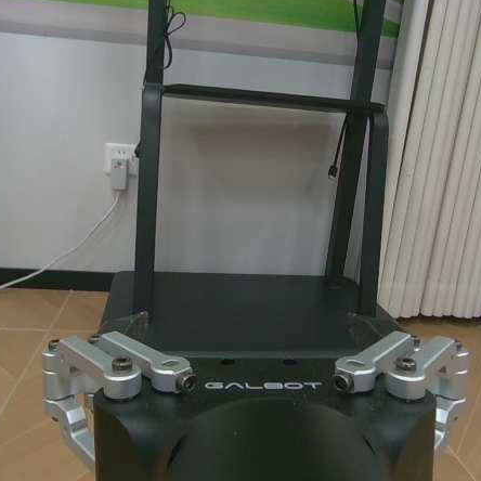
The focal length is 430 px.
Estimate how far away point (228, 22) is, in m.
1.109
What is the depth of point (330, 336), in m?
0.944
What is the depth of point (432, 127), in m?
1.085
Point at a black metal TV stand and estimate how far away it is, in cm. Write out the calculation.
Position in the image: (296, 313)
Endpoints: (140, 157), (386, 158)
Size in pixels = √((386 - 140)² + (158 - 157)²) = 246 px
True size ≈ 55.8 cm
Depth = focal length · true size / size in pixels = 430 · 55.8 / 246 = 97.5 cm
